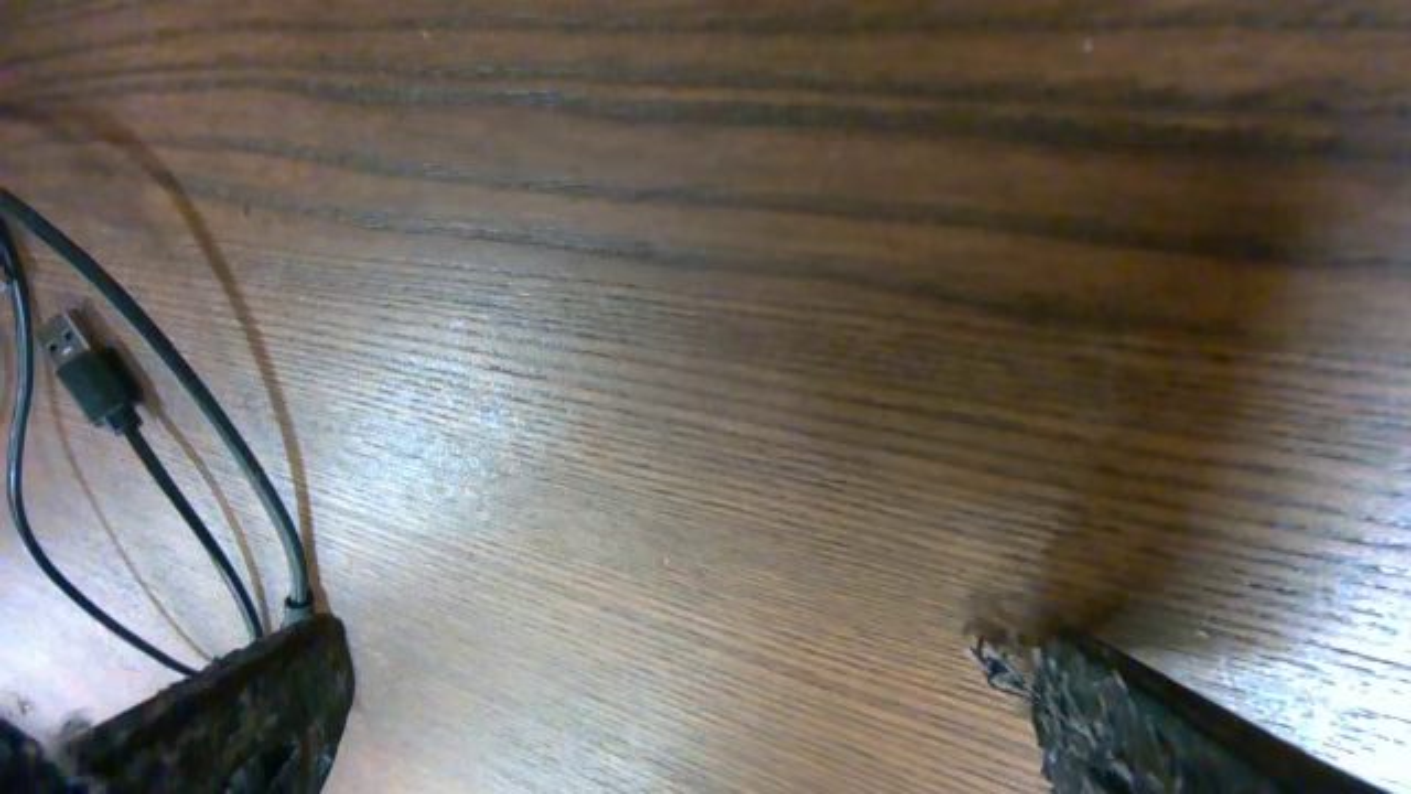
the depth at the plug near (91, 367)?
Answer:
0.195 meters
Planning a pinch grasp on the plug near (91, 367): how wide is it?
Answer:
0.016 meters
